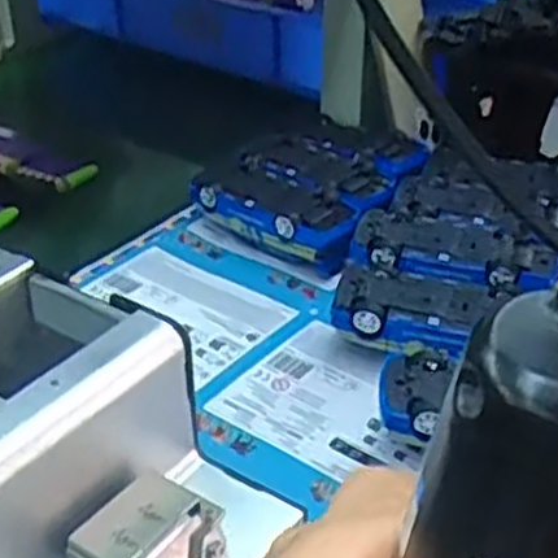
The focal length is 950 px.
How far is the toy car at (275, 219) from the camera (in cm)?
66.5
